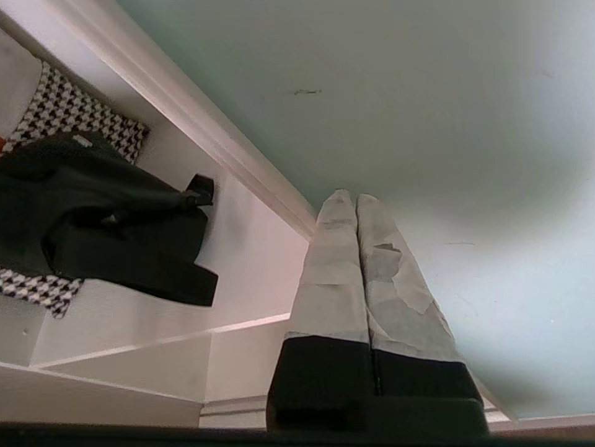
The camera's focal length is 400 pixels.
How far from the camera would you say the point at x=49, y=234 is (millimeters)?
That's 443 mm.

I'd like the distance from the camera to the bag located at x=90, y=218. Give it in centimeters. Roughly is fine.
Its depth is about 47 cm.

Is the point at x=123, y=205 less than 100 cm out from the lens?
yep

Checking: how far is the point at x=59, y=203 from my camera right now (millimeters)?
464 mm from the camera.

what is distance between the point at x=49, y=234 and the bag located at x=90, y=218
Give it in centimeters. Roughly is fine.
I get 4 cm.

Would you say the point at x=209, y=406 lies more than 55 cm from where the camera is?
yep

